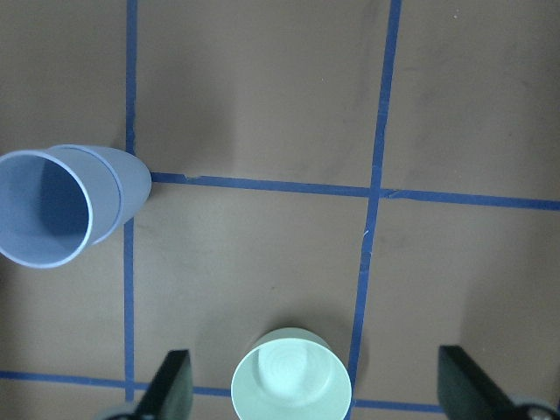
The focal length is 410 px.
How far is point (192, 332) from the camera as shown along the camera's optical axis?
44.0 cm

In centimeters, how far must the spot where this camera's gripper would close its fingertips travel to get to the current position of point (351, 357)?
30.4

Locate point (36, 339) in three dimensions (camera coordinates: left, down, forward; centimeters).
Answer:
(27.1, 14.3, 44.7)

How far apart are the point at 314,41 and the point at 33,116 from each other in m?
0.282

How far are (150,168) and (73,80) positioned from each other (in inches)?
4.34

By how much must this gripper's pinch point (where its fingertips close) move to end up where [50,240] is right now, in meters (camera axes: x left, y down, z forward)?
(0.187, -0.035, 0.147)

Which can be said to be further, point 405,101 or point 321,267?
point 321,267

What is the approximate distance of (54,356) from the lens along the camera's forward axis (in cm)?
45.1

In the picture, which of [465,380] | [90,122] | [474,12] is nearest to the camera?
[465,380]

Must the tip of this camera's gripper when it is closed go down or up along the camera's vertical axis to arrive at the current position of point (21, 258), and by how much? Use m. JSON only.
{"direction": "up", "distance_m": 0.025}

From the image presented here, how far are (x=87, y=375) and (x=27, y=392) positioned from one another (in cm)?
7.6

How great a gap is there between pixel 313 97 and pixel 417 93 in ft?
0.320

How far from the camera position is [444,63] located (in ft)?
1.234

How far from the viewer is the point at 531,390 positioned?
0.442 meters

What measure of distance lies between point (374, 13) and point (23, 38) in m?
0.330

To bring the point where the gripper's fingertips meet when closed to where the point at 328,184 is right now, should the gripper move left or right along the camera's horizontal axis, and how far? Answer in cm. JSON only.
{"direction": "right", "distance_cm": 3.4}

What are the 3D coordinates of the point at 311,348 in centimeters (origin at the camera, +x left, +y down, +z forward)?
(-3.1, 14.8, 43.5)

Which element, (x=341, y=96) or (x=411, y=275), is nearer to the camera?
(x=341, y=96)

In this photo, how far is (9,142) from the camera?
0.404 metres

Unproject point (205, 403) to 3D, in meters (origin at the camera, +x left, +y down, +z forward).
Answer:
(0.086, 0.218, 0.457)

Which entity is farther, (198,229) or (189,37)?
(198,229)

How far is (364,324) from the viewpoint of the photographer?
1.416ft

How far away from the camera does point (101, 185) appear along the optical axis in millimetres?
282

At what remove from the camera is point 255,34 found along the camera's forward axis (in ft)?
1.235

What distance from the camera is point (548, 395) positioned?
0.442 metres

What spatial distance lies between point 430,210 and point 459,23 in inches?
6.87

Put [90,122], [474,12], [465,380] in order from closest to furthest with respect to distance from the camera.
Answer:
[465,380], [474,12], [90,122]
